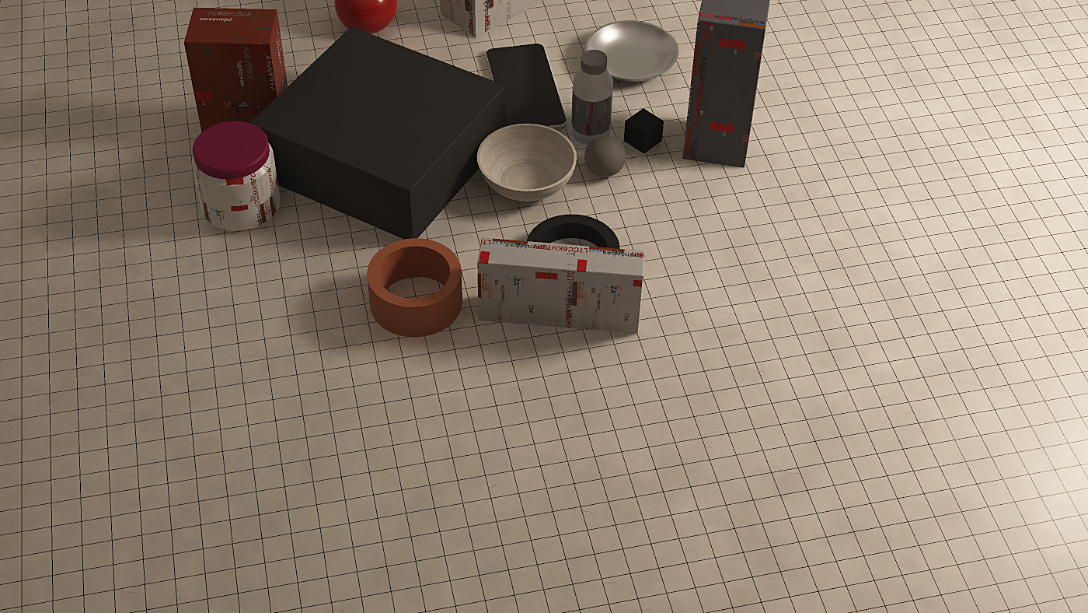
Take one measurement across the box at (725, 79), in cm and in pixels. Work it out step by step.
True span: about 7.4 cm
Edges: (692, 74), (757, 84)
Span in pixels = sqrt((757 - 692)^2 + (84 - 74)^2) = 66 px
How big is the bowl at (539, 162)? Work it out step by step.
True span: about 11.2 cm
Edges: (478, 162), (575, 162)
Span in pixels = 575 - 478 = 97 px
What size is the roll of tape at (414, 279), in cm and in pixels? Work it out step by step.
True span: about 10.9 cm
Edges: (410, 239), (420, 336)
Span in pixels = sqrt((420 - 410)^2 + (336 - 239)^2) = 98 px
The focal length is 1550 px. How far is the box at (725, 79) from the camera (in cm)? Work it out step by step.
Depth = focal length * true span / span in pixels = 1550 * 7.4 / 66 = 173.8 cm
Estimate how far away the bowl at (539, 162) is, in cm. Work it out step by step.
Depth = focal length * true span / span in pixels = 1550 * 11.2 / 97 = 179.0 cm
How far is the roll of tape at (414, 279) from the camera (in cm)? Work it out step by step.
Depth = focal length * true span / span in pixels = 1550 * 10.9 / 98 = 172.4 cm
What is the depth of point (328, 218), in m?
1.767
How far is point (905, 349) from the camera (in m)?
1.648
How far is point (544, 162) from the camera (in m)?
1.824
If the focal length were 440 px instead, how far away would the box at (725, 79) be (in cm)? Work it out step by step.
Depth = focal length * true span / span in pixels = 440 * 7.4 / 66 = 49.3 cm
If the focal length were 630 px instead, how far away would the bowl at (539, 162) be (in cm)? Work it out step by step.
Depth = focal length * true span / span in pixels = 630 * 11.2 / 97 = 72.7 cm
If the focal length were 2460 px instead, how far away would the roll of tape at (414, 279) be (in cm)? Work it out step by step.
Depth = focal length * true span / span in pixels = 2460 * 10.9 / 98 = 273.6 cm
